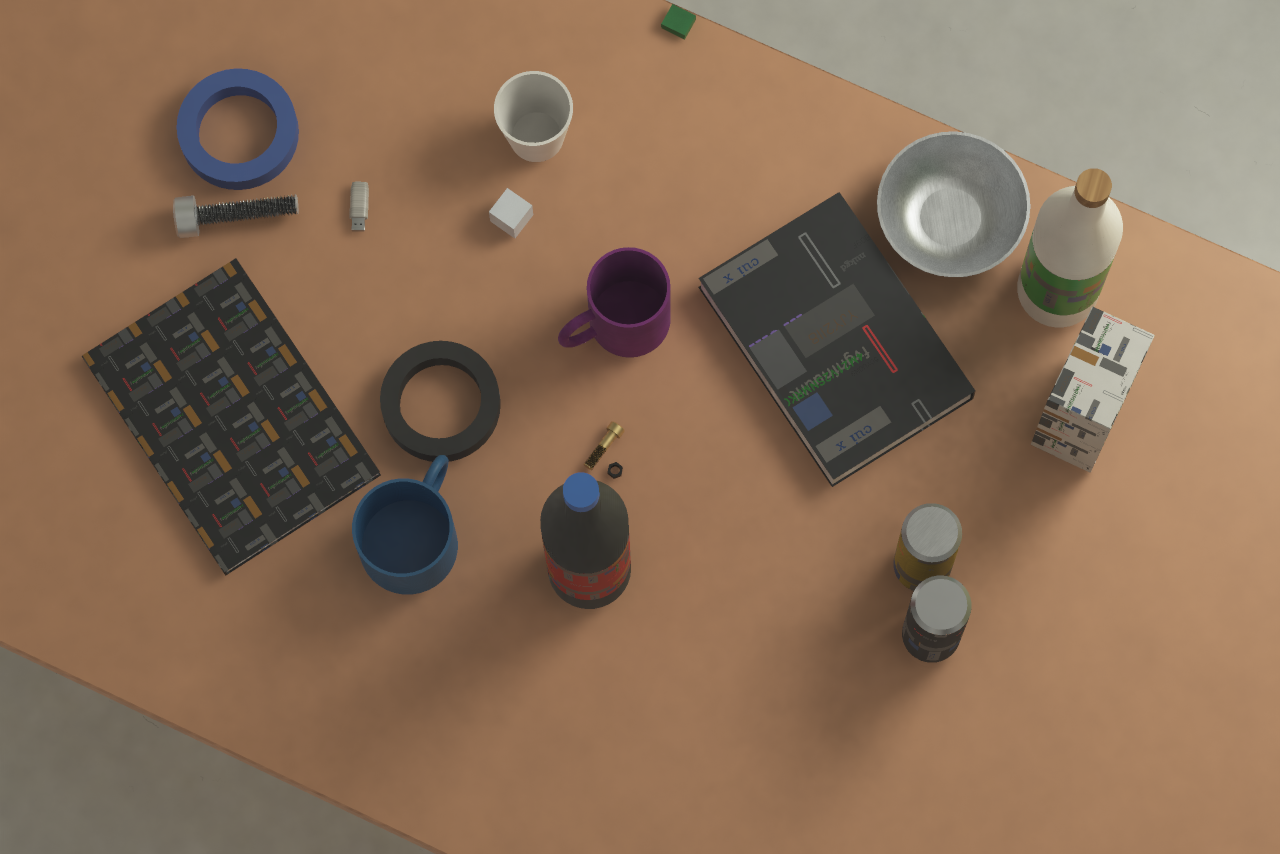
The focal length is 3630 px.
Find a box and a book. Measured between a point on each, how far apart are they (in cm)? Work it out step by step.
Box: pixel (1091, 389), depth ≈ 317.5 cm
Book: pixel (836, 339), depth ≈ 332.3 cm
Offset in the image plane ≈ 22.0 cm
Depth offset = 332.3 - 317.5 = 14.8 cm
Distance = √(offset in the image plane² + depth offset²) = √(22.0² + 14.8²) = 26.5 cm
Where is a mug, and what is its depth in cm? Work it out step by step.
Position in the image: (406, 532)
Opposite edges: (398, 479), (411, 594)
Size in pixels = √((411 - 398)² + (594 - 479)²) = 116 px
Physical size ≈ 10.4 cm
Depth = focal length · physical size / size in pixels = 3630 · 10.4 / 116 = 325.4 cm
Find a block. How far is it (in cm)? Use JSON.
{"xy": [678, 21], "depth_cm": 342.2}
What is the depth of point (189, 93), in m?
3.396
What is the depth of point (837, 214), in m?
3.354
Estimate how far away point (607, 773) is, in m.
3.253
